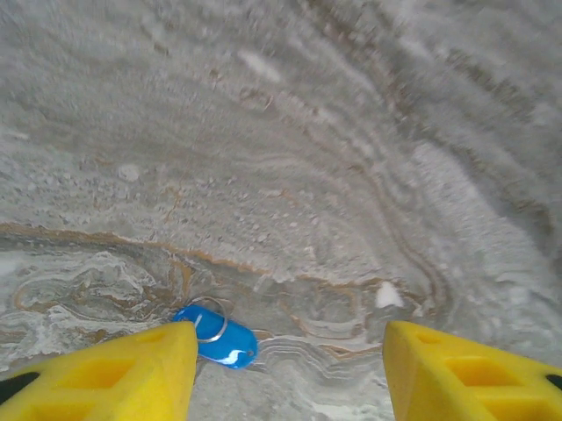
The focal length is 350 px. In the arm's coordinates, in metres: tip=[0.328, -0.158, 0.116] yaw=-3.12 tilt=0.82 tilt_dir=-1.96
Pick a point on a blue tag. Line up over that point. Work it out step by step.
Blue tag: at (234, 350)
Where the gripper would land: (217, 326)
Offset right in the image ~ 0.010 m
Offset up in the image ~ -0.012 m
Image right, in the arm's axes = (cos(yaw), sin(yaw)) = (cos(-3.12), sin(-3.12)) = (-1.000, -0.022)
Image up, in the arm's axes = (-sin(yaw), cos(yaw)) = (0.022, -1.000)
Move = offset right * image right + offset up * image up = 0.010 * (-1.000, -0.022) + (-0.012) * (0.022, -1.000) = (-0.010, 0.012) m
Target = tip + move = (0.328, -0.158) + (-0.010, 0.012) = (0.318, -0.146) m
Distance to move = sqrt((-0.010)**2 + 0.012**2) = 0.016 m
Lined up already (within 0.02 m)? 0.016 < 0.02, so yes
